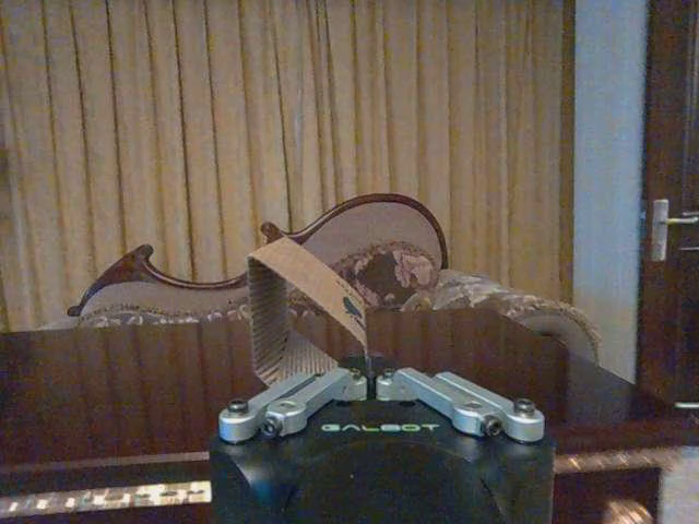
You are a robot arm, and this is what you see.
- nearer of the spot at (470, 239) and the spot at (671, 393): The spot at (671, 393)
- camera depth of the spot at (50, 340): 2.2 feet
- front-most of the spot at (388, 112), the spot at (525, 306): The spot at (525, 306)
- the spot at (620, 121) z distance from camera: 5.9 feet
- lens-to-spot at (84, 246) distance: 7.7 feet
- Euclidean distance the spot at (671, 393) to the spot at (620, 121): 3.7 feet
